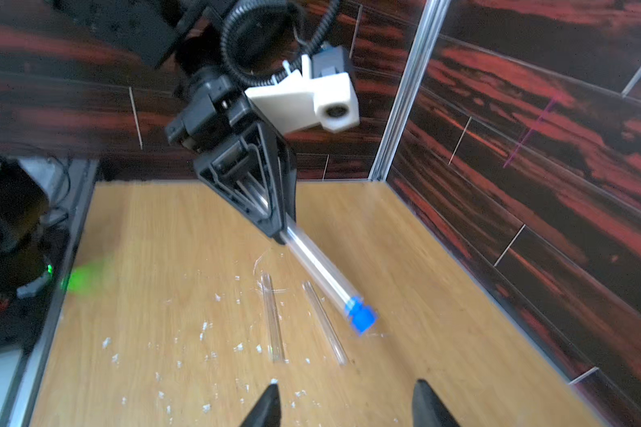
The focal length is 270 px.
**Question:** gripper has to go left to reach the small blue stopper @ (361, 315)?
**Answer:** no

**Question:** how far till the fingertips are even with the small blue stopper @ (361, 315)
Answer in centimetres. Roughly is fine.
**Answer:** 8

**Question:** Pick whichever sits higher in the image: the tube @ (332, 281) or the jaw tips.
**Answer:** the tube @ (332, 281)

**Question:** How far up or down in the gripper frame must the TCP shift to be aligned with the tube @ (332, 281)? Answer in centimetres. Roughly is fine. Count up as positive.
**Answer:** -2

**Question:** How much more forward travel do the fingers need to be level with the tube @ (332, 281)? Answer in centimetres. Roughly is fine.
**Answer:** 10

